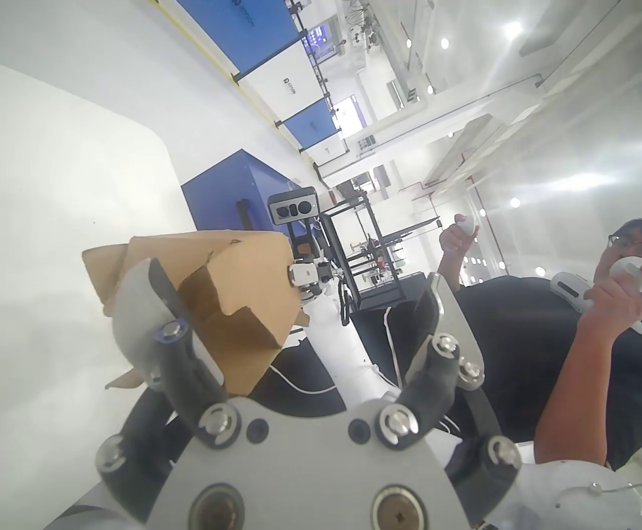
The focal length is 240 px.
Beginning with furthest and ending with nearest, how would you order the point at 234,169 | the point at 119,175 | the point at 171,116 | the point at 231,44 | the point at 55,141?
the point at 231,44
the point at 171,116
the point at 234,169
the point at 119,175
the point at 55,141

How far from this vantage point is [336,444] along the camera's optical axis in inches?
2.15

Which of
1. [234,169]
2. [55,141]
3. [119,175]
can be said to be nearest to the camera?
[55,141]

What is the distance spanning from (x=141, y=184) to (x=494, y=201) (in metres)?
7.44

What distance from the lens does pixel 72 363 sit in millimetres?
281

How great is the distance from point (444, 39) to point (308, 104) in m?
3.18

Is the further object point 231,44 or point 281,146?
point 281,146

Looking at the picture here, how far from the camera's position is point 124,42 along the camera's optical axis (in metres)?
1.53

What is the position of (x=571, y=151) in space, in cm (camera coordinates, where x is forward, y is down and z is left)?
(394.6, -204.6, -469.1)

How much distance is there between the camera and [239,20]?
8.382 ft

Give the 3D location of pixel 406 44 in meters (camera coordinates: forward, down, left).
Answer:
(4.923, -4.773, -2.038)

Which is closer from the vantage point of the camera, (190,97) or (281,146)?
(190,97)

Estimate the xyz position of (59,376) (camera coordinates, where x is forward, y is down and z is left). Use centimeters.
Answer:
(26.4, 13.3, 30.2)

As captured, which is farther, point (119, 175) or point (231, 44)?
point (231, 44)

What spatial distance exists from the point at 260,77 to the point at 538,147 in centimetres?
552.4

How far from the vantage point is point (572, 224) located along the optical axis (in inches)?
160.85

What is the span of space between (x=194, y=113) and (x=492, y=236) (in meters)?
6.99

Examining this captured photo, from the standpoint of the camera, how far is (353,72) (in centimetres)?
559.7

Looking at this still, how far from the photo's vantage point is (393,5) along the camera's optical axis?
4.47 meters

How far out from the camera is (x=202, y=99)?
2.35 metres

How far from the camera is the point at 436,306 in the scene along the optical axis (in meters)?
0.11

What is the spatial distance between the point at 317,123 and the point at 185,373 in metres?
5.57

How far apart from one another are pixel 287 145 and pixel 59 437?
5.31 meters
